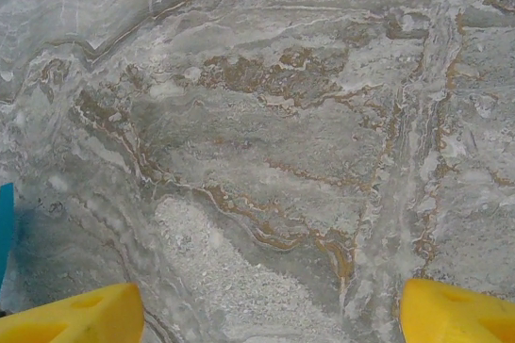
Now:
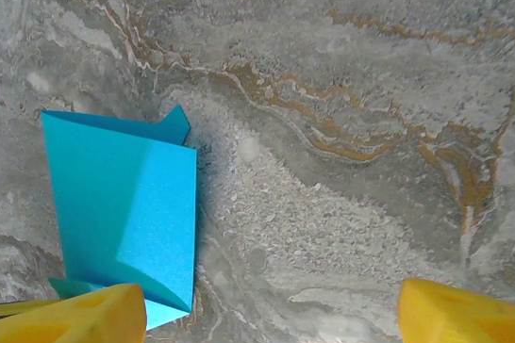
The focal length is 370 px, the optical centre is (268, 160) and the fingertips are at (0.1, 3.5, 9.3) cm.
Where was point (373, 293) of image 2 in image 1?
[292, 336]
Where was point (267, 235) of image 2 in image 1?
[226, 299]
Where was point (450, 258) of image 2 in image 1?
[334, 310]
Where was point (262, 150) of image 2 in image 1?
[225, 241]
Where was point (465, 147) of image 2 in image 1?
[339, 242]
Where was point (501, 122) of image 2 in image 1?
[355, 228]
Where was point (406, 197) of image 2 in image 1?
[309, 272]
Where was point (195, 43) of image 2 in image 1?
[185, 169]
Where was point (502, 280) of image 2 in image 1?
[361, 322]
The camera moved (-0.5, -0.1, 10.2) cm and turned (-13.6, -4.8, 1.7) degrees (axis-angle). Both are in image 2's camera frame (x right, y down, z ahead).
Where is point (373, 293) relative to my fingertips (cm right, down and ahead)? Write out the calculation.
Same point in image 1: (292, 336)
Lens distortion: small
With the camera's turn undone = (292, 336) rotated by (13.6, 4.8, -1.7) degrees = (324, 237)
Parallax in y = 237 - 293 = -56 px
Pixels from centre = 237 - 160 = 77 px
Depth = (focal length · move down - pixels from centre · move ahead) / parallax = (370 · (-0.1) - 77 · 10.2) / (-56) = (-37 - 785.4) / (-56) = -822.4 / (-56) = 14.7 cm
Right of the camera = (x - centre x) · depth / focal length = (373 - 268) · 14.7 / 370 = 4.2 cm
Down from the camera = (y - centre y) · depth / focal length = (293 - 160) · 14.7 / 370 = 5.3 cm
Offset = (right, down, depth) - fingertips = (4.2, 5.3, 14.7) - (0.1, 3.5, 9.3) = (4.1, 1.8, 5.4) cm
Between the fingers? no
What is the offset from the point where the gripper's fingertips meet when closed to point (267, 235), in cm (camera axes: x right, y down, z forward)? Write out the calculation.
Same point in image 1: (226, 299)
Lens distortion: small
With the camera's turn undone = (226, 299) rotated by (13.6, 4.8, -1.7) degrees = (261, 206)
Parallax in y = 206 - 235 = -29 px
Pixels from centre = 206 - 160 = 46 px
Depth = (focal length · move down - pixels from centre · move ahead) / parallax = (370 · (-0.1) - 46 · 10.2) / (-29) = (-37 - 469.2) / (-29) = -506.2 / (-29) = 17.5 cm
Right of the camera = (x - centre x) · depth / focal length = (267 - 268) · 17.5 / 370 = 0.0 cm
Down from the camera = (y - centre y) · depth / focal length = (235 - 160) · 17.5 / 370 = 3.5 cm
Offset = (right, down, depth) - fingertips = (0.0, 3.5, 17.5) - (0.1, 3.5, 9.3) = (-0.1, 0.0, 8.2) cm
Between the fingers? no
